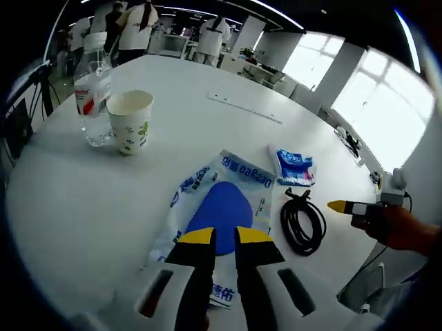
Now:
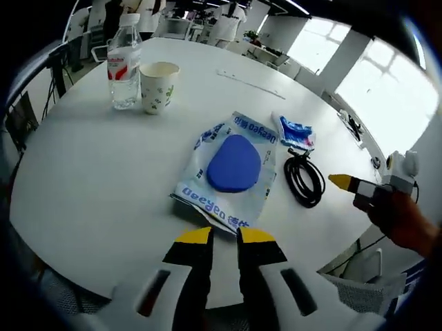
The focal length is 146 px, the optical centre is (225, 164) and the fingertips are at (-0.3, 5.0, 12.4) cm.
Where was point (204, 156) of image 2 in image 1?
[183, 213]
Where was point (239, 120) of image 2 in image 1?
[228, 161]
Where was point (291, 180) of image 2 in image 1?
[288, 228]
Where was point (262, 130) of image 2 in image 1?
[256, 173]
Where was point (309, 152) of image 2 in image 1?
[309, 190]
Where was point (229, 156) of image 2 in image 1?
[215, 210]
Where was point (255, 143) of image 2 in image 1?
[246, 191]
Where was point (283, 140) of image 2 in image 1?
[280, 179]
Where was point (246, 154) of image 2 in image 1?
[235, 205]
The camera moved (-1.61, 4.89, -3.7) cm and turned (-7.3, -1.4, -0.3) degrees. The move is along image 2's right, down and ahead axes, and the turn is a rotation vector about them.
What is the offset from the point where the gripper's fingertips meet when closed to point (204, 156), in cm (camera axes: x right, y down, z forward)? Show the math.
Same point in image 1: (183, 213)
Lens distortion: too large to triangulate
Depth by eye ≈ 21.0 cm
Right of the camera = (x - centre x) × depth / focal length = (204 - 225) × 21.0 / 146 = -3.0 cm
Down from the camera = (y - centre y) × depth / focal length = (156 - 164) × 21.0 / 146 = -1.2 cm
Offset = (right, down, depth) - fingertips = (-3.0, -1.2, 21.0) - (-0.3, 5.0, 12.4) = (-2.7, -6.2, 8.6) cm
Between the fingers? no
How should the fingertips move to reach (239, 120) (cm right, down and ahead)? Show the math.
Same point in image 1: (228, 161)
Lens distortion: too large to triangulate
Depth by eye ≈ 27.2 cm
Right of the camera ≈ 2.7 cm
Down from the camera ≈ -8.5 cm
Offset = (right, down, depth) - fingertips = (2.7, -8.5, 27.2) - (-0.3, 5.0, 12.4) = (3.0, -13.5, 14.8) cm
Between the fingers? no
